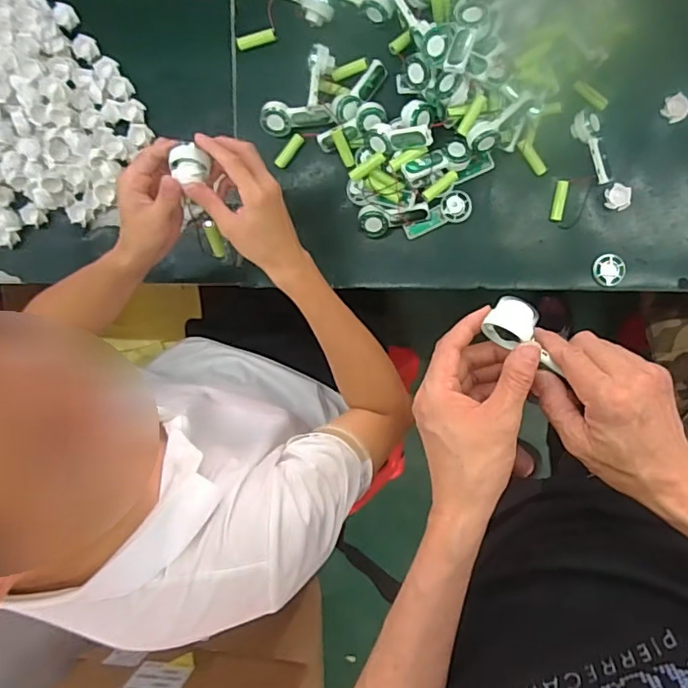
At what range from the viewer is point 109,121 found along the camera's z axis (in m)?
0.803

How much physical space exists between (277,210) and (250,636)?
1015mm

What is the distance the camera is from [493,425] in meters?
0.369

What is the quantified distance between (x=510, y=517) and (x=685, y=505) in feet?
0.623

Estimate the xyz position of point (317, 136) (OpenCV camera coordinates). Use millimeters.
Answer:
(-29, -272, 721)

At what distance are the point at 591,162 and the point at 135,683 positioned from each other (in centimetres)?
124.3

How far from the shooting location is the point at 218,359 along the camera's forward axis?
0.885m

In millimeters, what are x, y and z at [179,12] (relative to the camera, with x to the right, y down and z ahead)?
(-215, -452, 777)

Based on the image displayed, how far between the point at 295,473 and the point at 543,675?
0.317 m

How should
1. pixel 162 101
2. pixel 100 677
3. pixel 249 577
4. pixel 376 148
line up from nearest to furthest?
1. pixel 249 577
2. pixel 376 148
3. pixel 162 101
4. pixel 100 677

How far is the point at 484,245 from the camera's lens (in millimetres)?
720

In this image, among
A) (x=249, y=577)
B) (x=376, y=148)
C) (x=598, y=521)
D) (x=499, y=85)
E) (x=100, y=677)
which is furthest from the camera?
(x=100, y=677)

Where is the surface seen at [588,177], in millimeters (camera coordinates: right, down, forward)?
(318, -215, 657)

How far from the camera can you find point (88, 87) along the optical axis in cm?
80.5

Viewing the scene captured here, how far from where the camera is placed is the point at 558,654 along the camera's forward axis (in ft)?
1.104

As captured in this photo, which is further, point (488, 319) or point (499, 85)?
point (499, 85)

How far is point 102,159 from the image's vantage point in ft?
2.614

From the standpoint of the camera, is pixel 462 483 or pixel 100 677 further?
pixel 100 677

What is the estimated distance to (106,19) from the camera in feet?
2.638

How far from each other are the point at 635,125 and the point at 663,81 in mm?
58

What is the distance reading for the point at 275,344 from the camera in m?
0.875

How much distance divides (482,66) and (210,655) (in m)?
1.222

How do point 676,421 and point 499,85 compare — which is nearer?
point 676,421
